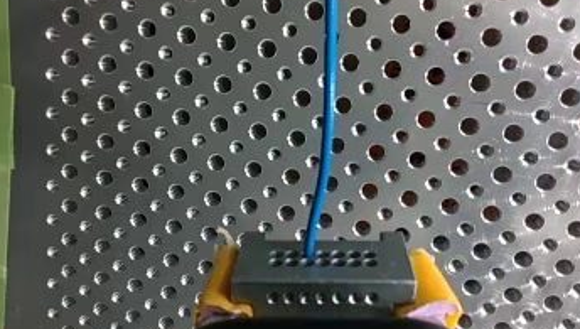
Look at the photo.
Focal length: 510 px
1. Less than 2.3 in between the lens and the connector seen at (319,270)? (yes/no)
No.
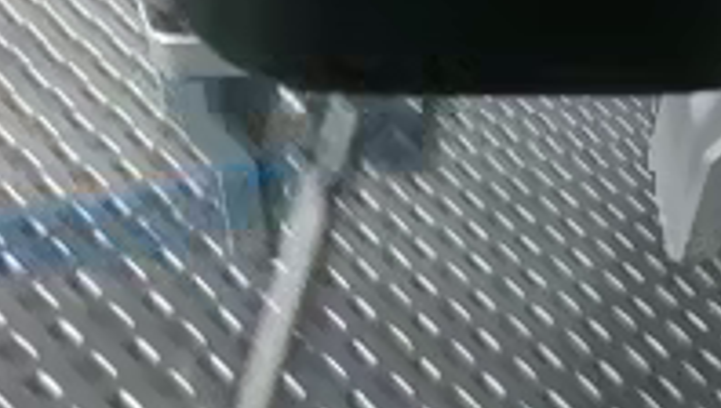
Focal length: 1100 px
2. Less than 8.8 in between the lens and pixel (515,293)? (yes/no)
No.
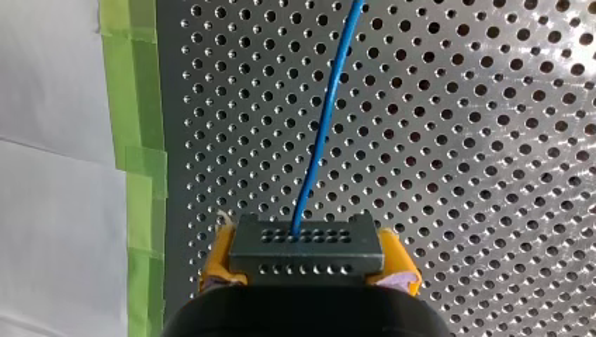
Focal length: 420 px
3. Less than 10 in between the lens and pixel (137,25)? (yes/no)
No.
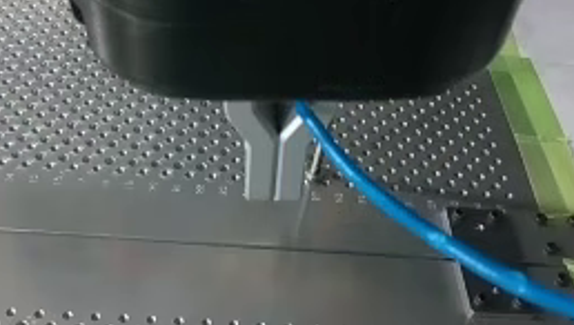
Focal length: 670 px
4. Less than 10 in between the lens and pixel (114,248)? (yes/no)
No.
